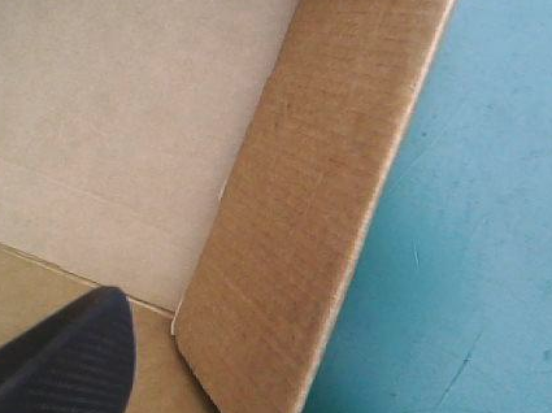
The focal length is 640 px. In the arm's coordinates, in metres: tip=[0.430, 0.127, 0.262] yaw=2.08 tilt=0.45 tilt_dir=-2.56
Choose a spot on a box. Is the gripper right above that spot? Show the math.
Box: pixel (186, 66)
Spot straight below the gripper: (370, 269)
Error right in the picture ~ -0.088 m
Error up in the picture ~ 0.093 m
Picture right, in the arm's axes = (cos(yaw), sin(yaw)) = (cos(2.08), sin(2.08)) = (-0.487, 0.873)
Picture up, in the arm's axes = (-sin(yaw), cos(yaw)) = (-0.873, -0.487)
Move = error right * picture right + error up * picture up = -0.088 * (-0.487, 0.873) + 0.093 * (-0.873, -0.487) = (-0.038, -0.122) m
Goal = tip + move = (0.430, 0.127) + (-0.038, -0.122) = (0.392, 0.005) m
Distance to move = sqrt((-0.038)**2 + (-0.122)**2) = 0.128 m
Lined up (within 0.02 m)? 0.128 >= 0.02, so no
